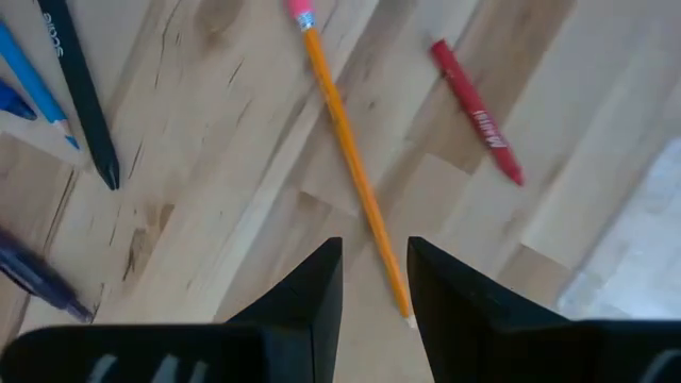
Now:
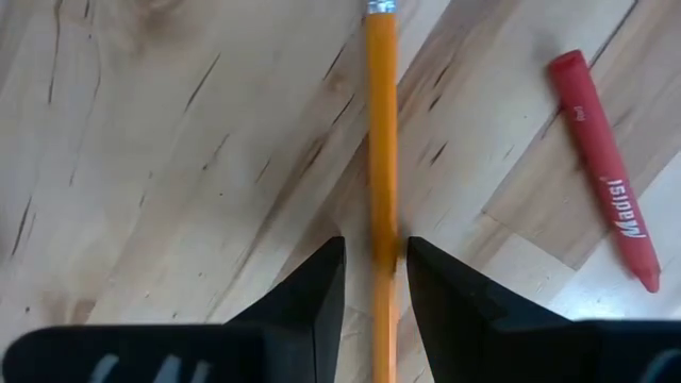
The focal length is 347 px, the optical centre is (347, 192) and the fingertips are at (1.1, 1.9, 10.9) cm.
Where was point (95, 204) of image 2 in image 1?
[177, 144]
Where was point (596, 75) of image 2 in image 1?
[458, 52]
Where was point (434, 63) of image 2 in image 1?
[363, 54]
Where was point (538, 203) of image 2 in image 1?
[439, 132]
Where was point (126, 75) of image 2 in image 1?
[196, 69]
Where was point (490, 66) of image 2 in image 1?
[396, 53]
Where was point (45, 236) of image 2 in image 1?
[148, 165]
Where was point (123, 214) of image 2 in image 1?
[192, 148]
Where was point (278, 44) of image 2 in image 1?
[275, 48]
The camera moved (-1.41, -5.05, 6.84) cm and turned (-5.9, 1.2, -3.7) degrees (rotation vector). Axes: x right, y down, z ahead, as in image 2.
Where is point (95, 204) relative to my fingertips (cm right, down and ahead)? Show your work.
Match in image 1: (177, 144)
Lens distortion: small
With the camera's turn undone = (177, 144) rotated by (5.9, -1.2, 3.7) degrees = (169, 95)
Shift in y = 95 - 204 = -109 px
Pixels from centre = 95 - 192 = -97 px
Depth = (focal length × move down - pixels from centre × move ahead) / shift = (347 × (-5.05) - (-97) × 6.84) / (-109) = (-1752.35 - (-663.48)) / (-109) = -1088.87 / (-109) = 10.0 cm
Right of the camera = (x - centre x) × depth / focal length = (95 - 347) × 10.0 / 347 = -7.3 cm
Down from the camera = (y - centre y) × depth / focal length = (204 - 192) × 10.0 / 347 = 0.3 cm
Offset = (right, down, depth) - fingertips = (-7.3, 0.3, 10.0) - (1.1, 1.9, 10.9) = (-8.4, -1.6, -0.9) cm
Would the fingertips close on that exact spot? no
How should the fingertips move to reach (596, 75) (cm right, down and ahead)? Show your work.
Match in image 1: (458, 52)
Lens distortion: small
With the camera's turn undone = (458, 52) rotated by (5.9, -1.2, 3.7) degrees = (465, 17)
Shift in x = 465 - 596 = -131 px
Pixels from centre = 465 - 347 = 118 px
Depth = (focal length × move right - pixels from centre × move ahead) / shift = (347 × (-1.41) - 118 × 6.84) / (-131) = (-489.27 - 807.12) / (-131) = -1296.39 / (-131) = 9.9 cm
Right of the camera = (x - centre x) × depth / focal length = (596 - 347) × 9.9 / 347 = 7.1 cm
Down from the camera = (y - centre y) × depth / focal length = (75 - 192) × 9.9 / 347 = -3.3 cm
Offset = (right, down, depth) - fingertips = (7.1, -3.3, 9.9) - (1.1, 1.9, 10.9) = (6.0, -5.2, -1.0) cm
Would the fingertips close on that exact spot? no
